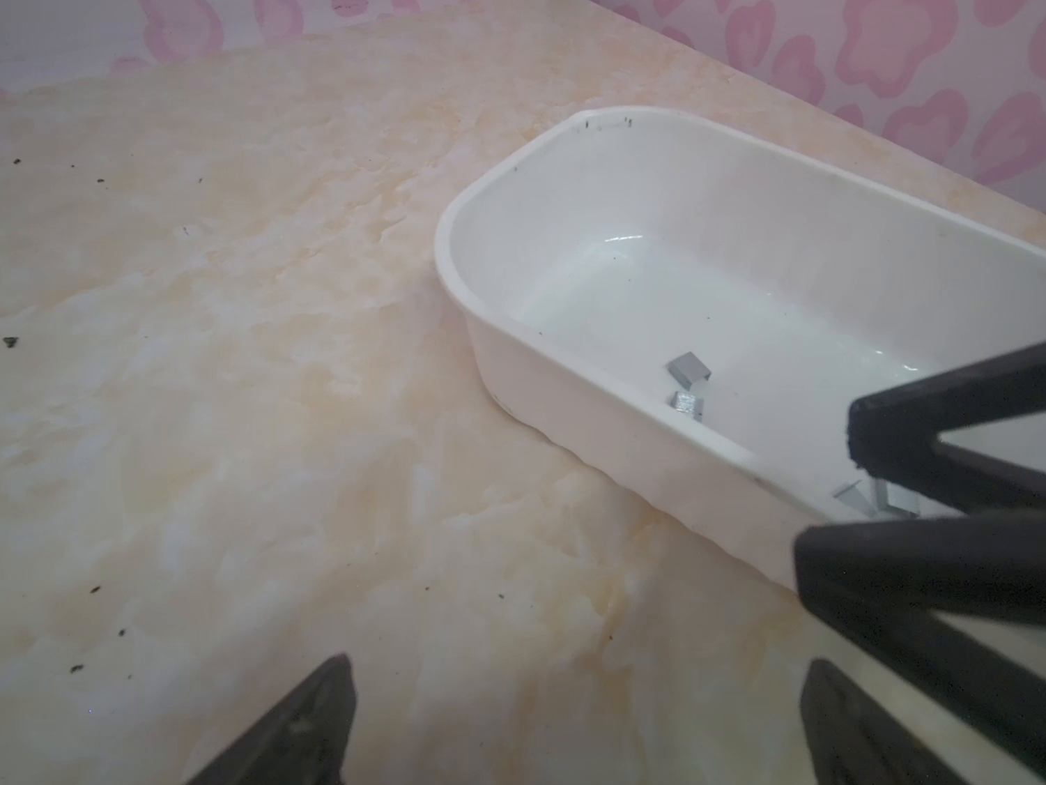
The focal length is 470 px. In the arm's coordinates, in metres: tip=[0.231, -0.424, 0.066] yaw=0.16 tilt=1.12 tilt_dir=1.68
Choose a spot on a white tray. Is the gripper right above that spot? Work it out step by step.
White tray: pixel (654, 236)
Spot straight below the gripper: (550, 724)
Gap right in the picture ≈ 0.053 m
Gap up in the picture ≈ 0.218 m
Picture right, in the arm's axes = (cos(yaw), sin(yaw)) = (cos(0.16), sin(0.16)) = (0.987, 0.159)
Picture up, in the arm's axes = (-sin(yaw), cos(yaw)) = (-0.159, 0.987)
Move = gap right × picture right + gap up × picture up = 0.053 × (0.987, 0.159) + 0.218 × (-0.159, 0.987) = (0.018, 0.224) m
Target = tip + move = (0.231, -0.424) + (0.018, 0.224) = (0.249, -0.200) m
Length of the move = √(0.018² + 0.224²) = 0.225 m
Lined up (within 0.02 m)? 0.225 ≥ 0.02, so no
